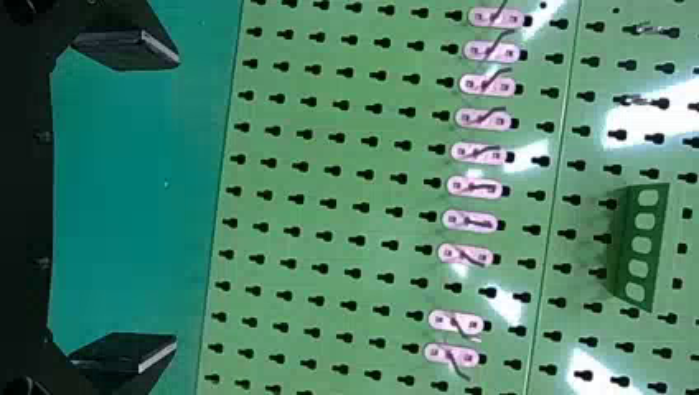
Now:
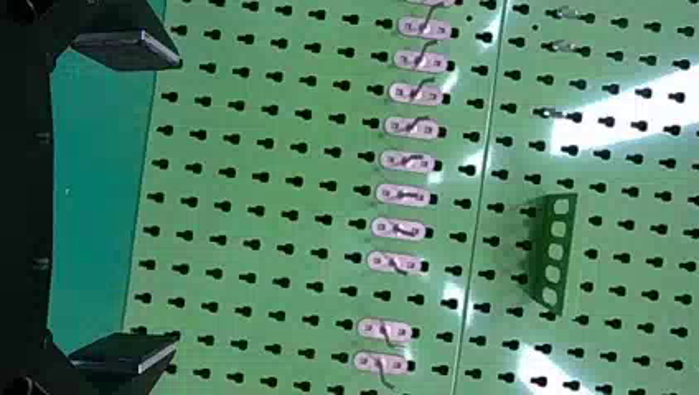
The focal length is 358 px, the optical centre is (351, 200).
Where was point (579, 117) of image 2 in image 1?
[666, 103]
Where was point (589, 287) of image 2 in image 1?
[677, 283]
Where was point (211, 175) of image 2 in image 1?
[285, 169]
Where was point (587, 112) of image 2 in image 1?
[675, 98]
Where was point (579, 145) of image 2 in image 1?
[665, 133]
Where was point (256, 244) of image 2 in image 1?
[328, 236]
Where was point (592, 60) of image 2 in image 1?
[682, 41]
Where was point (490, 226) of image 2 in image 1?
[566, 219]
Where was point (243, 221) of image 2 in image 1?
[315, 213]
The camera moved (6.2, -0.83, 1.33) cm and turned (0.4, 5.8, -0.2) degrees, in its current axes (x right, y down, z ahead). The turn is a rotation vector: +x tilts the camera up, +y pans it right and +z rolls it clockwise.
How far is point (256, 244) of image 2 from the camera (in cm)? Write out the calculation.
Match in image 1: (328, 236)
Lens distortion: small
Without the rotation = (328, 236) rotated by (-0.4, -5.8, 0.2) degrees = (291, 239)
Parallax in x = 291 - 256 = 35 px
Pixels from centre = 291 - 351 = -60 px
Depth = (focal length · move right - pixels from centre · move ahead) / parallax = (358 · 6.2 - (-60) · 1.33) / 35 = (2219.6 - (-79.8)) / 35 = 2299.4 / 35 = 65.7 cm
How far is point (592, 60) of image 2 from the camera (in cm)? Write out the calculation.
Match in image 1: (682, 41)
Lens distortion: small
Without the rotation = (682, 41) rotated by (-0.4, -5.8, 0.2) degrees = (620, 58)
Parallax in x = 620 - 592 = 28 px
Pixels from centre = 620 - 351 = 269 px
Depth = (focal length · move right - pixels from centre · move ahead) / parallax = (358 · 6.2 - 269 · 1.33) / 28 = (2219.6 - 357.77) / 28 = 1861.83 / 28 = 66.5 cm
